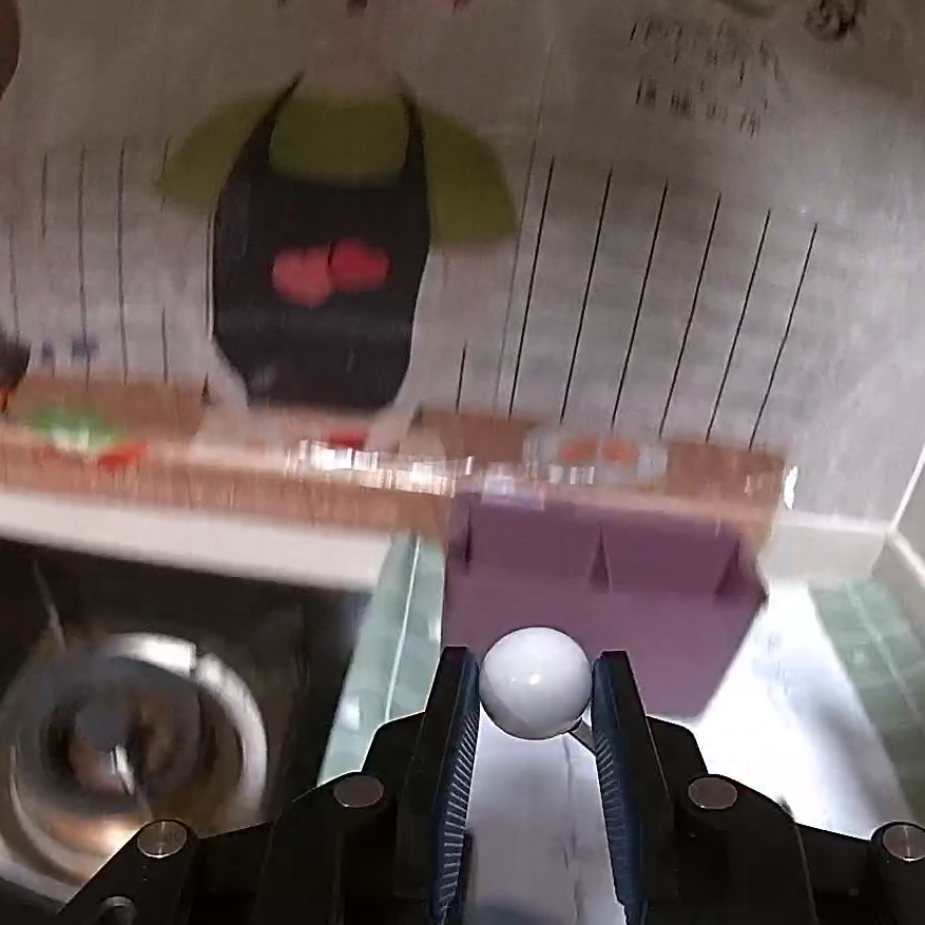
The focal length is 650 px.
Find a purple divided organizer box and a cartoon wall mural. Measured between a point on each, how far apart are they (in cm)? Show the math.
Purple divided organizer box: at (689, 604), depth ≈ 35.7 cm
Cartoon wall mural: at (331, 186), depth ≈ 40.2 cm
Gap across the image ≈ 36.0 cm
Depth gap = 40.2 − 35.7 = 4.5 cm
Straight-line distance = √(gap across the image² + depth gap²) = √(36.0² + 4.5²) = 36.3 cm
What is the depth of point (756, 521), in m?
0.549
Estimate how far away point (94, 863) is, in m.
0.238
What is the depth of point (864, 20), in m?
0.340
